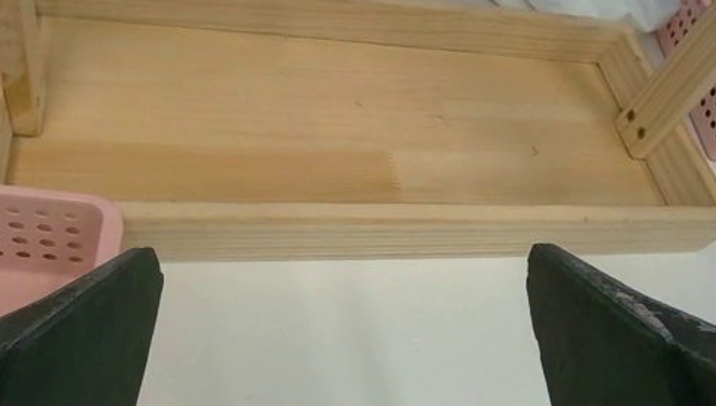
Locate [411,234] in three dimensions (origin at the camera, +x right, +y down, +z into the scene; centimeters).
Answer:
(3.6, 2.1, 44.1)

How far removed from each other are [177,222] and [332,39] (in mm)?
265

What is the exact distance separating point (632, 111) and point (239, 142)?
1.211 feet

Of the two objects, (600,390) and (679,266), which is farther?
(679,266)

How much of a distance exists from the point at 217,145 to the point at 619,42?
41.6 cm

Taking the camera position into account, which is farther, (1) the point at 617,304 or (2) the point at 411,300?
(2) the point at 411,300

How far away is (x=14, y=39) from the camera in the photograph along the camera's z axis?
370mm

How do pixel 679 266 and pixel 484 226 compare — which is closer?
pixel 484 226

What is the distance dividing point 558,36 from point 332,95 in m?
0.245

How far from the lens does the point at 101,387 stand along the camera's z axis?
0.114 meters

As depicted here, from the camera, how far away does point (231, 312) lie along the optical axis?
41.5 centimetres

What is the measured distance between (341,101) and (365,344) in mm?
211

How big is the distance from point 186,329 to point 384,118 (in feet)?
0.793

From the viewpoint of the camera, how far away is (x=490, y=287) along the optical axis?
48.1 centimetres

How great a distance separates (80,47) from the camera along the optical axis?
0.494 metres

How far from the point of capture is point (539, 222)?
46.1 centimetres

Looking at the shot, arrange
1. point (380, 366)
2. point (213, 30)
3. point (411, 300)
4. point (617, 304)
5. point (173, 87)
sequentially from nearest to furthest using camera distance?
1. point (617, 304)
2. point (380, 366)
3. point (411, 300)
4. point (173, 87)
5. point (213, 30)

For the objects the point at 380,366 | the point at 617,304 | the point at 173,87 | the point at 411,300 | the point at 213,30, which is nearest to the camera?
the point at 617,304

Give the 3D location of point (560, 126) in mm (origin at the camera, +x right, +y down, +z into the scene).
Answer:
(188, -72, 595)

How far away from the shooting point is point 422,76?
0.582 m

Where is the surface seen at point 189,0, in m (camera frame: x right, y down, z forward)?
(-0.139, -0.167, 0.517)

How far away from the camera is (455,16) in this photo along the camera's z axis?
583 mm

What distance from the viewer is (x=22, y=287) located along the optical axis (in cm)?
38.4
